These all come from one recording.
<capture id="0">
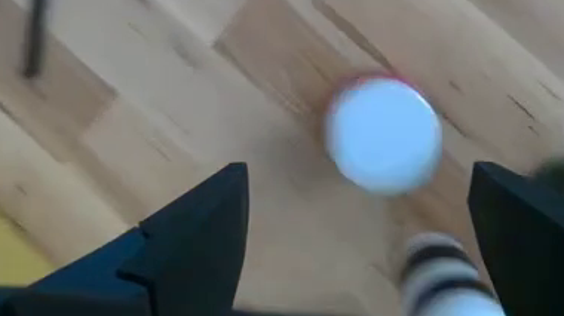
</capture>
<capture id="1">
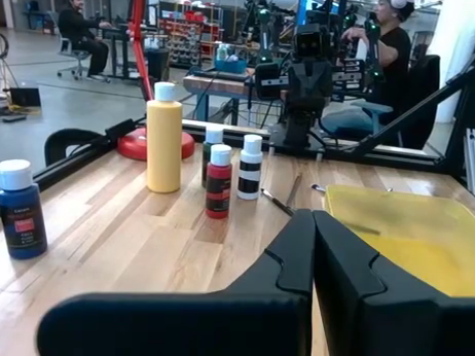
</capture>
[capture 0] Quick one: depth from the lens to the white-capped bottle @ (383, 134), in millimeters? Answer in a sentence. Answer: The white-capped bottle @ (383, 134) sits 117 mm from the camera.
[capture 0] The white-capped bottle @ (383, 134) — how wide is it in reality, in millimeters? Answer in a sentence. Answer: The span of the white-capped bottle @ (383, 134) from edge to edge is 29 mm.
